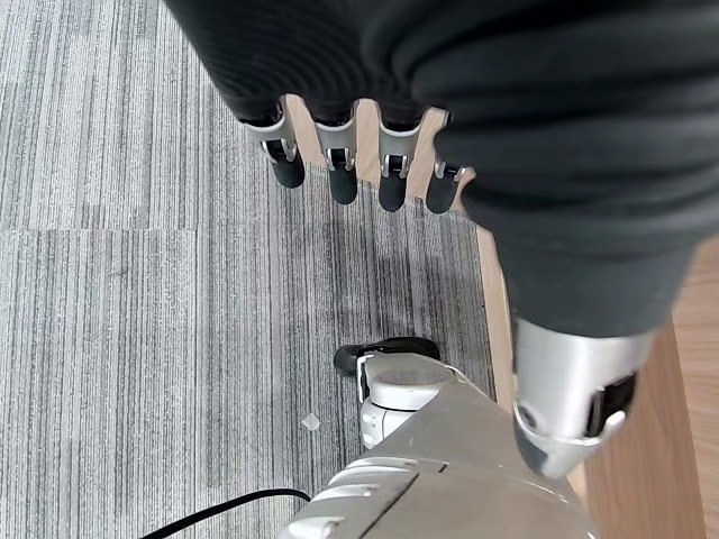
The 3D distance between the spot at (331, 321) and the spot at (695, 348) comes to 25.3 inches.
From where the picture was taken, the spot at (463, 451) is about 5.4 inches away.
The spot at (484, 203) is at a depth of 2.4 inches.
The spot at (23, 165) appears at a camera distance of 22.2 inches.
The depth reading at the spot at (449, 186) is 6.6 inches.
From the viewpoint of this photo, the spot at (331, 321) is 24.5 inches away.
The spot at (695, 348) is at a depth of 24.3 inches.
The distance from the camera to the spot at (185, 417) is 21.9 inches.
